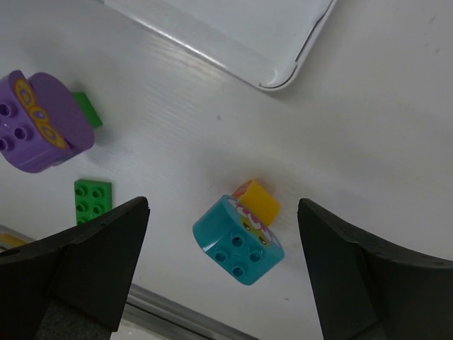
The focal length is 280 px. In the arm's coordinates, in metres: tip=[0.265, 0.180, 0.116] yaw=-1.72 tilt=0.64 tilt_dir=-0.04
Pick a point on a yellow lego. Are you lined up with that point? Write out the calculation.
Yellow lego: at (250, 194)
Spot straight below the gripper: (235, 163)
Offset right in the picture ≈ 0.014 m
Offset up in the picture ≈ -0.018 m
Picture right, in the arm's axes = (cos(yaw), sin(yaw)) = (cos(-1.72), sin(-1.72)) = (-0.149, -0.989)
Picture up, in the arm's axes = (-sin(yaw), cos(yaw)) = (0.989, -0.149)
Move = offset right * picture right + offset up * picture up = 0.014 * (-0.149, -0.989) + (-0.018) * (0.989, -0.149) = (-0.020, -0.011) m
New position = tip + move = (0.265, 0.180) + (-0.020, -0.011) = (0.245, 0.169) m
Length of the move = sqrt((-0.020)^2 + (-0.011)^2) = 0.023 m
Lined up (within 0.02 m)? 0.023 >= 0.02, so no
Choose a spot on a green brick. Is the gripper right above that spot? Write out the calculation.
Green brick: at (93, 194)
Spot straight below the gripper: (235, 163)
Offset right in the picture ≈ -0.130 m
Offset up in the picture ≈ -0.029 m
Picture right, in the arm's axes = (cos(yaw), sin(yaw)) = (cos(-1.72), sin(-1.72)) = (-0.149, -0.989)
Picture up, in the arm's axes = (-sin(yaw), cos(yaw)) = (0.989, -0.149)
Move = offset right * picture right + offset up * picture up = -0.130 * (-0.149, -0.989) + (-0.029) * (0.989, -0.149) = (-0.009, 0.133) m
New position = tip + move = (0.265, 0.180) + (-0.009, 0.133) = (0.256, 0.313) m
Length of the move = sqrt((-0.009)^2 + 0.133^2) = 0.133 m
Lined up (within 0.02 m)? 0.133 >= 0.02, so no
